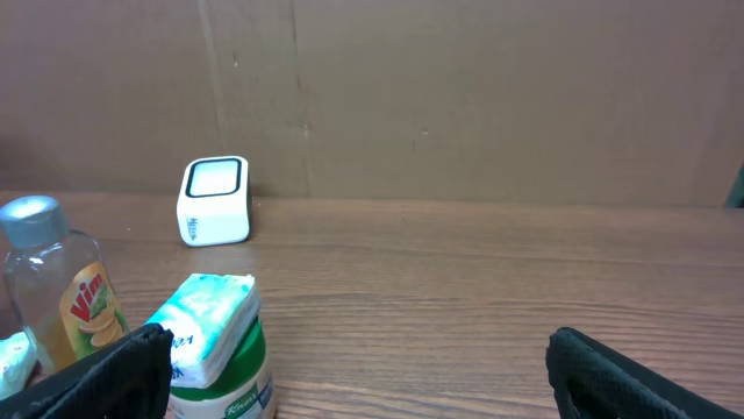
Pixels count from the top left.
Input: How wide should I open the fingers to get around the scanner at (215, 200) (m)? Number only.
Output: 0.094
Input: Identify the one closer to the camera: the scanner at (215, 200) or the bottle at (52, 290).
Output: bottle
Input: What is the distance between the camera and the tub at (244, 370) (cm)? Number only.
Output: 23.3
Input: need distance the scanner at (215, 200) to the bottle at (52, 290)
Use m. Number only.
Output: 0.253
